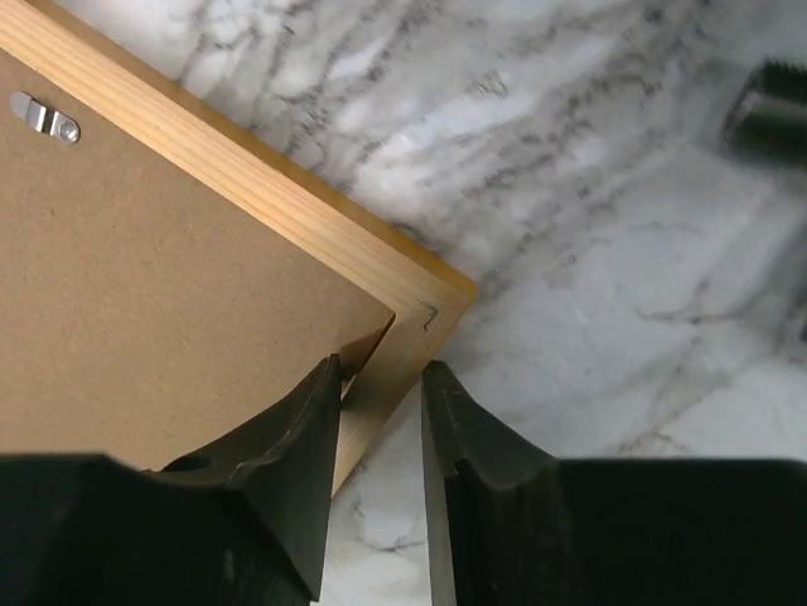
(1) find the forward offset of the brown backing board at pixel <160, 316> from the fingertips along the gripper's pointing direction
Solution: 0.7 inches
(2) How far do I shift left or right to line up with the brown backing board at pixel <160, 316>?
Solution: Left by 2.8 inches
(3) How far is it from the fingertips to the small metal clip at pixel <46, 120>?
Solution: 4.8 inches
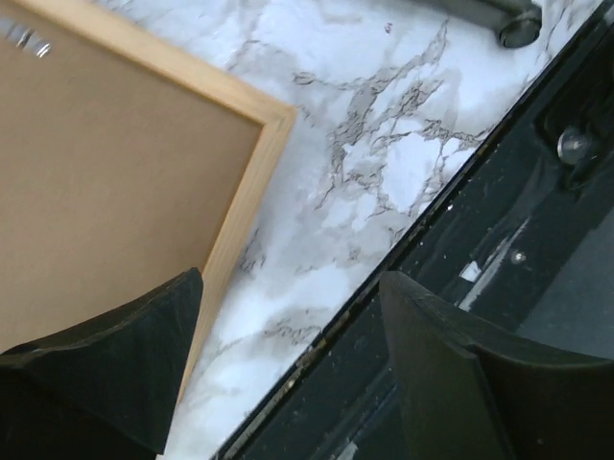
(4) find the forward offset of the small metal cylinder at pixel <514, 19> from the fingertips along the gripper's pointing direction
Solution: 7.4 inches
(5) How far do I shift left or right to line up with the small metal cylinder at pixel <514, 19>?
Solution: Right by 5.7 inches
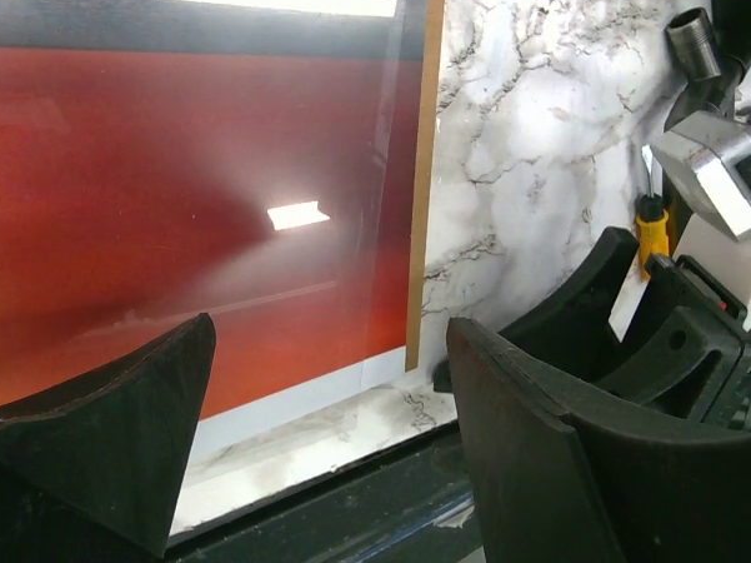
(6) find the forward offset of the probable screwdriver at pixel <652, 215> from the fingertips along the gripper's pointing direction
Solution: 6.4 inches
(7) How far do I shift left or right to line up with the probable screwdriver at pixel <652, 215>?
Solution: Right by 8.4 inches
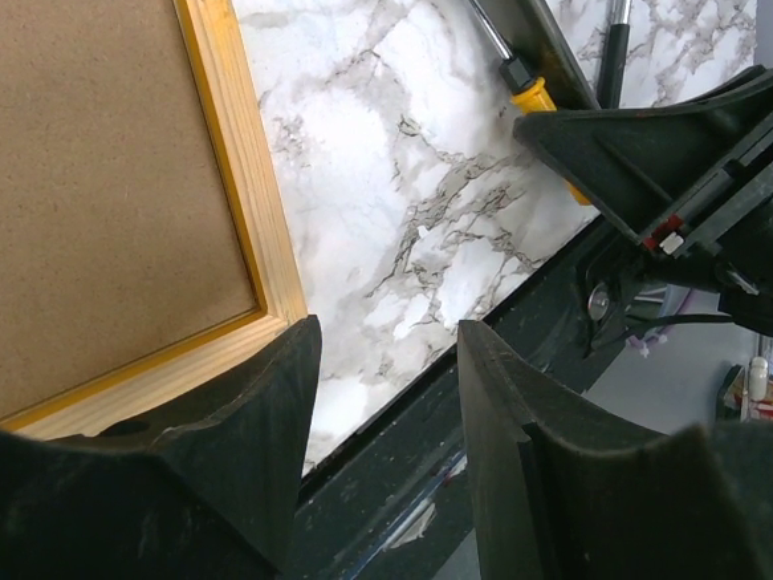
(8) find the forward offset of the yellow-handled screwdriver at pixel <527, 88> from the fingertips along the gripper's pointing direction
Solution: 6.1 inches
(9) How far do I shift left or right to line up with the yellow-handled screwdriver at pixel <527, 88>?
Solution: Right by 2.5 inches
